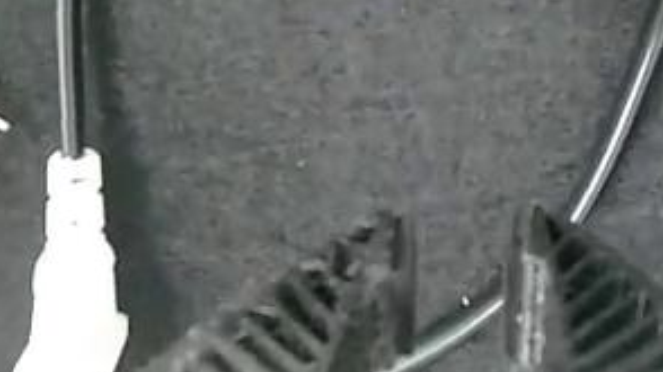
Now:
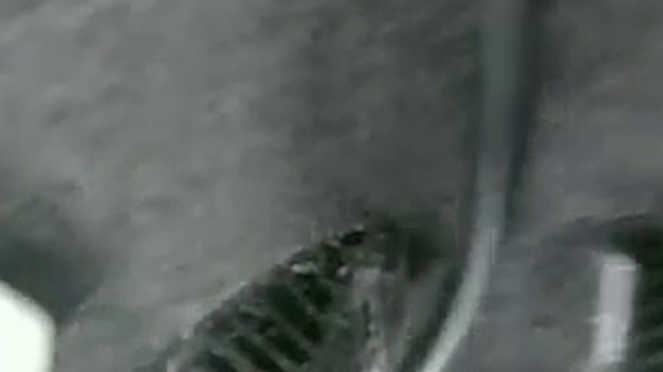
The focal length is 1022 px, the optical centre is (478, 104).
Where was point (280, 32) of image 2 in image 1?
[514, 14]
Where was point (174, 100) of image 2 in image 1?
[431, 34]
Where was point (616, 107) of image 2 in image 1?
out of view
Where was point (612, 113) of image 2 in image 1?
out of view
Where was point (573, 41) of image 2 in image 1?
out of view
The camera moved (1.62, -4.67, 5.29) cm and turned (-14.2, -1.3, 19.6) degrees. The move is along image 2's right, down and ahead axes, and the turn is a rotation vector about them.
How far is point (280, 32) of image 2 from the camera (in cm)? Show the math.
Same point in image 1: (514, 14)
Lens distortion: small
Corrected for the turn = (514, 14) rotated by (14.2, 1.3, -19.6) degrees = (461, -259)
Disparity in y = -259 - 32 = -291 px
Pixels from centre = -259 - 104 = -363 px
Depth = (focal length · move down - pixels from centre · move ahead) / disparity = (1022 · (-4.67) - (-363) · 5.29) / (-291) = (-4772.74 - (-1920.27)) / (-291) = -2852.47 / (-291) = 9.8 cm
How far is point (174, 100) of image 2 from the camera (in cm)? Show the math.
Same point in image 1: (431, 34)
Lens distortion: small
Corrected for the turn = (431, 34) rotated by (14.2, 1.3, -19.6) degrees = (386, -208)
Disparity in y = -208 - 100 = -308 px
Pixels from centre = -208 - 104 = -312 px
Depth = (focal length · move down - pixels from centre · move ahead) / disparity = (1022 · (-4.67) - (-312) · 5.29) / (-308) = (-4772.74 - (-1650.48)) / (-308) = -3122.26 / (-308) = 10.1 cm
